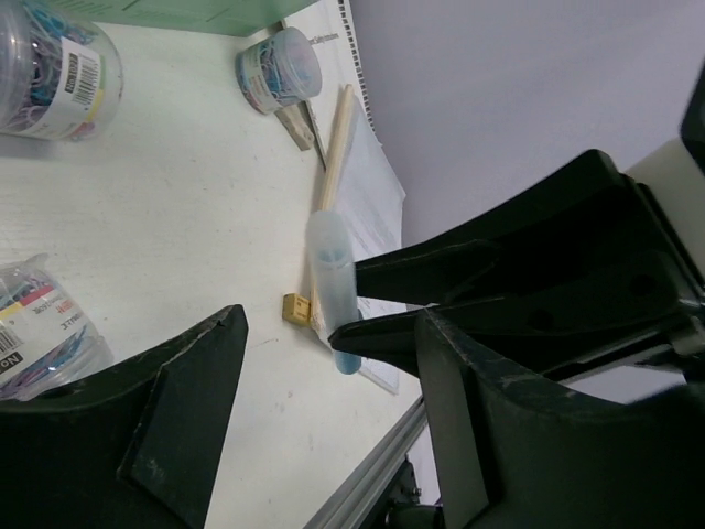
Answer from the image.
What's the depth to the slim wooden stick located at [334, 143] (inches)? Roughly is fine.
19 inches

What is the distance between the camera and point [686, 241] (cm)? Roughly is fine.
15 centimeters

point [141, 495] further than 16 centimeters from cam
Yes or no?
no

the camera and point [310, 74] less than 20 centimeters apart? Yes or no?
no

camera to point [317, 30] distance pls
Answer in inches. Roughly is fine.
19 inches

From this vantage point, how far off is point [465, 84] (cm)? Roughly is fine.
67 centimeters

